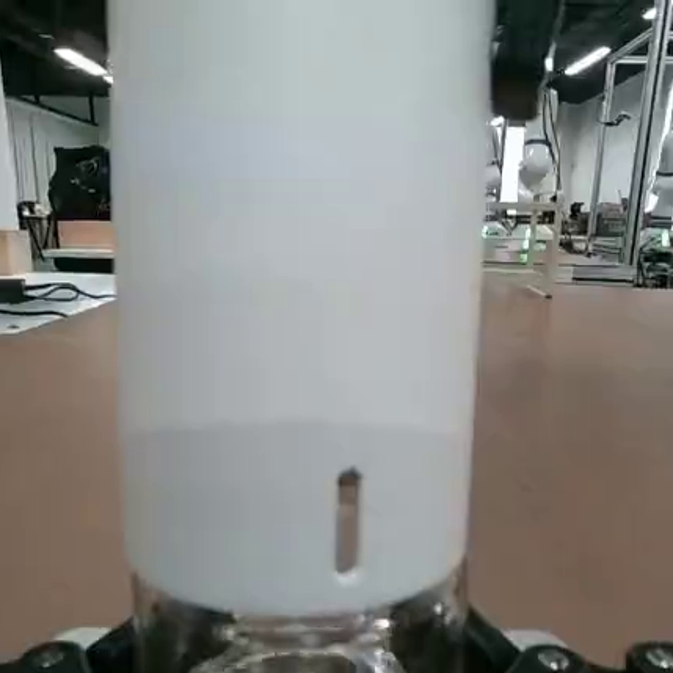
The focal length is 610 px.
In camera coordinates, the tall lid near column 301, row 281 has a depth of 7.8 centimeters.
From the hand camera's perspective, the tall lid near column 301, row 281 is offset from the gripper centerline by 7.3 centimeters up.
